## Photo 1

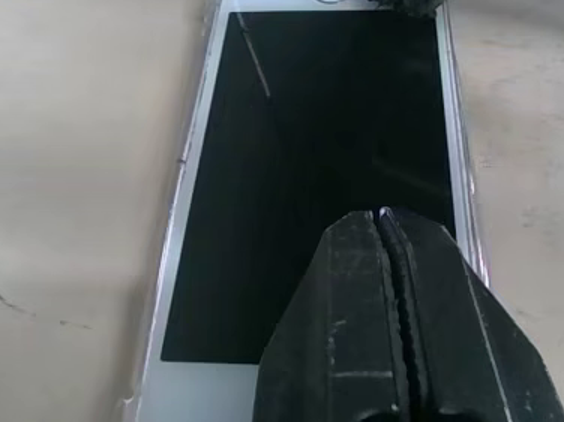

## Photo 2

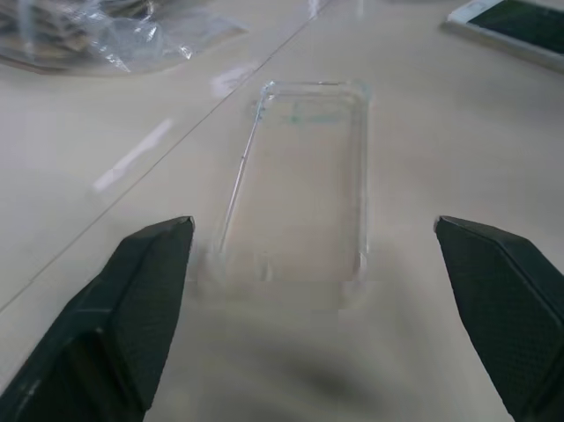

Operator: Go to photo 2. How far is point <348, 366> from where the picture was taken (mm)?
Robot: around 104 mm
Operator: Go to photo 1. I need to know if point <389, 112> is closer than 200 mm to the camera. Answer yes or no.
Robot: yes
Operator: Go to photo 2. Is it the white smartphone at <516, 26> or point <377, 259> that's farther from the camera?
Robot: the white smartphone at <516, 26>
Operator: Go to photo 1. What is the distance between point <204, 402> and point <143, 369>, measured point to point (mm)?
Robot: around 12 mm
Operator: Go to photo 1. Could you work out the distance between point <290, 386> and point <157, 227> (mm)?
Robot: around 64 mm
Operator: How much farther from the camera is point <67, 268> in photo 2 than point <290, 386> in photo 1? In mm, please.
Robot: 74 mm
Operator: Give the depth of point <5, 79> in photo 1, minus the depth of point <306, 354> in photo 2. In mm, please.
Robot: 31 mm
